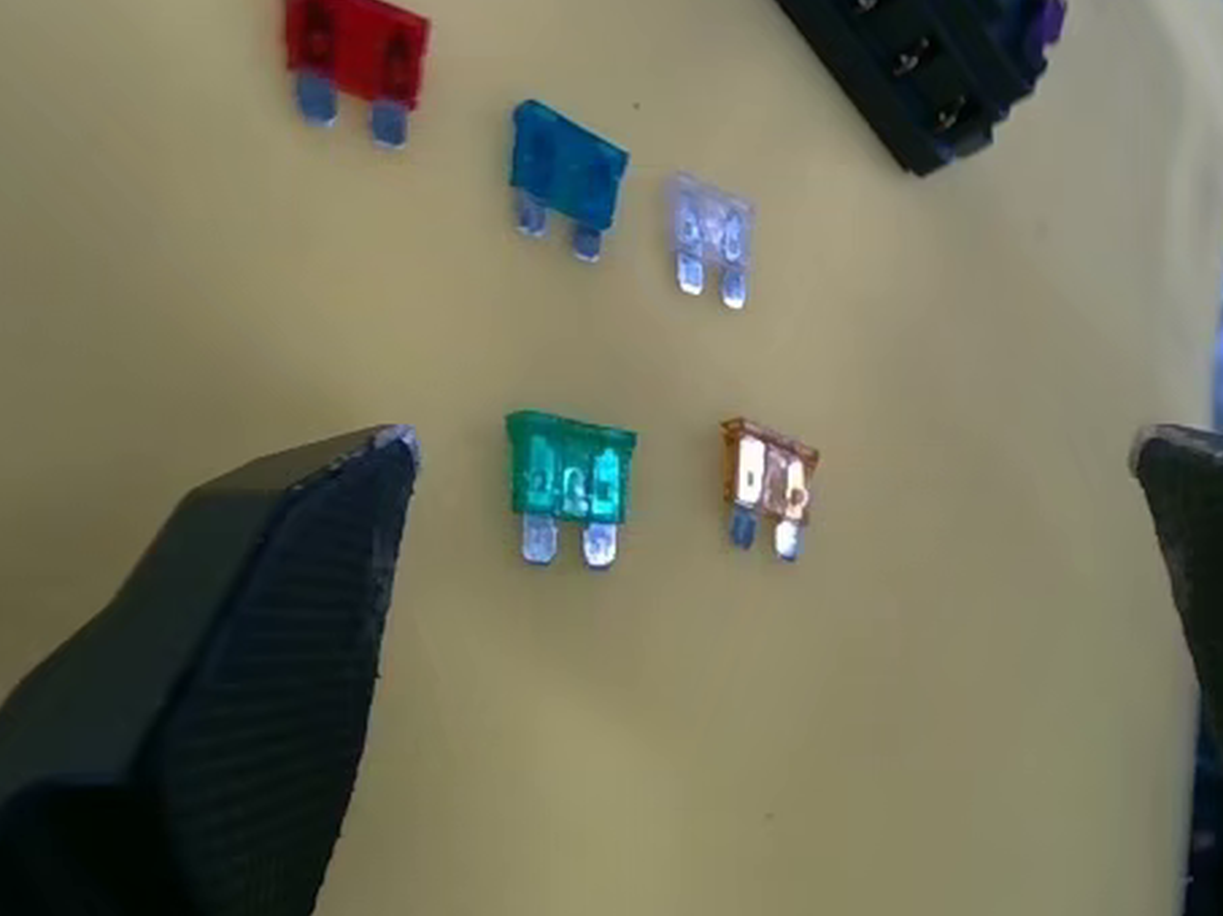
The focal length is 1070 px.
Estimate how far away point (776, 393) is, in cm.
17.0
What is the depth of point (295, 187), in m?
0.12
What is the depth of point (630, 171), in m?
0.16
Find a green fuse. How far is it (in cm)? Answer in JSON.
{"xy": [571, 463], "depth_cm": 13.3}
